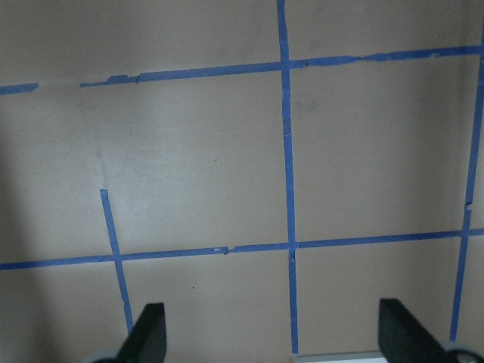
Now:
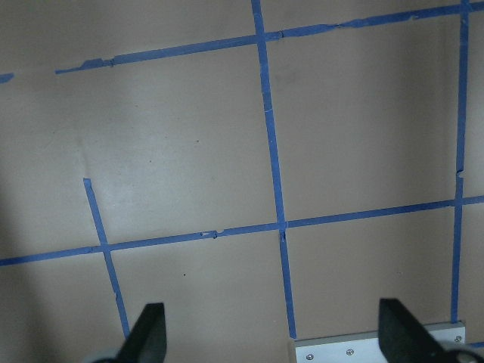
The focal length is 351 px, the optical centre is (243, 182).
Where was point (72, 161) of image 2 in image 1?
[91, 172]
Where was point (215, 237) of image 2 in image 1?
[226, 253]
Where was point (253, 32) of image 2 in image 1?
[278, 59]
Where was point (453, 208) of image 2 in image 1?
[459, 238]
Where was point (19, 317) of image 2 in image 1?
[26, 319]
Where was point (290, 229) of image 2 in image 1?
[300, 250]
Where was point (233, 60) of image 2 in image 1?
[256, 85]
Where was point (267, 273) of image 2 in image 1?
[274, 290]
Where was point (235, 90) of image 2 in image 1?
[256, 113]
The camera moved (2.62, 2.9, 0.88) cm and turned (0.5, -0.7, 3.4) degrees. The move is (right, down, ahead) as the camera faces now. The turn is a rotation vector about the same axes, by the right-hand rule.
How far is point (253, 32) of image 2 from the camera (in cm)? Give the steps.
Same point in image 1: (278, 59)
Lens distortion: small
With the camera's turn undone = (278, 59) rotated by (-0.5, 0.7, -3.4) degrees = (275, 60)
Parallax in y = 60 − 32 = 28 px
Pixels from centre = 60 − 182 = -122 px
Depth = (focal length × move down − pixels from centre × move ahead) ÷ parallax = (351 × 2.9 − (-122) × 0.88) ÷ 28 = (1017.9 − (-107.36)) ÷ 28 = 1125.26 ÷ 28 = 40.2 cm
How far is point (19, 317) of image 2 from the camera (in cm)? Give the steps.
Same point in image 1: (26, 319)
Lens distortion: small
With the camera's turn undone = (26, 319) rotated by (-0.5, 0.7, -3.4) degrees = (40, 334)
Parallax in x = 40 − 19 = 21 px
Pixels from centre = 40 − 243 = -203 px
Depth = (focal length × move right − pixels from centre × move ahead) ÷ parallax = (351 × 2.62 − (-203) × 0.88) ÷ 21 = (919.62 − (-178.64)) ÷ 21 = 1098.26 ÷ 21 = 52.3 cm
